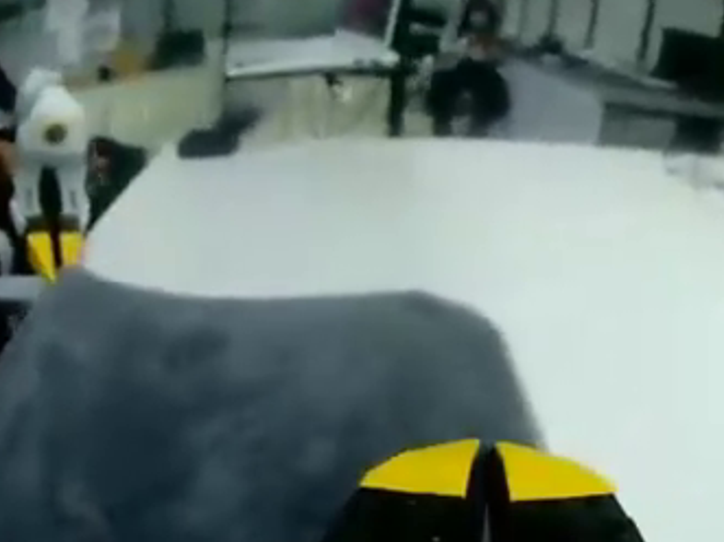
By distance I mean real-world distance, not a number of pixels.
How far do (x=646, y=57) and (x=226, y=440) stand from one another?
15.168ft

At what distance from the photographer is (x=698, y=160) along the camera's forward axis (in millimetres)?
726

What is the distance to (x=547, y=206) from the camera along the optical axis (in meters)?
0.50

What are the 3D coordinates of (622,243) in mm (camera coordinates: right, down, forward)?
(266, -25, 424)

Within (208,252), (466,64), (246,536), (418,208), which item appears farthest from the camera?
(466,64)

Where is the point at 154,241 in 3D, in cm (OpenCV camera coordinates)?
(-20.5, -2.4, 42.1)

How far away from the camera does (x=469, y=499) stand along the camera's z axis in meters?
0.09

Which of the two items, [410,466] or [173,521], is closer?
[410,466]

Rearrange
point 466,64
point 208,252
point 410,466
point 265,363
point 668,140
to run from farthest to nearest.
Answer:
point 466,64
point 668,140
point 208,252
point 265,363
point 410,466

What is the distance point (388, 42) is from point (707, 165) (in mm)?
659

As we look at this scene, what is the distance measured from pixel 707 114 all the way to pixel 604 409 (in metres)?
2.45

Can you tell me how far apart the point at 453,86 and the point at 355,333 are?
10.025 ft

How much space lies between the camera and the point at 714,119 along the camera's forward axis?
184.5 centimetres

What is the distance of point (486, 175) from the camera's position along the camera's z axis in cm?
58.2

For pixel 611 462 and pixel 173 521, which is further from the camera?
pixel 611 462

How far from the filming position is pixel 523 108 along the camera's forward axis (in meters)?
2.51

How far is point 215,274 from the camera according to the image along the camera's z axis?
373 millimetres

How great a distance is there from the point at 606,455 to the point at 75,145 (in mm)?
486

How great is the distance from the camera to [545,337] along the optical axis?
11.98 inches

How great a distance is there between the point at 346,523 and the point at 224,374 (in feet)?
0.65

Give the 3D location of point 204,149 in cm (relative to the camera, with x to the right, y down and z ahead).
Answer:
(-23.6, -16.8, 63.6)

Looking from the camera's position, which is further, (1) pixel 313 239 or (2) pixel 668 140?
(2) pixel 668 140

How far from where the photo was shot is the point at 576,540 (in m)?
0.07
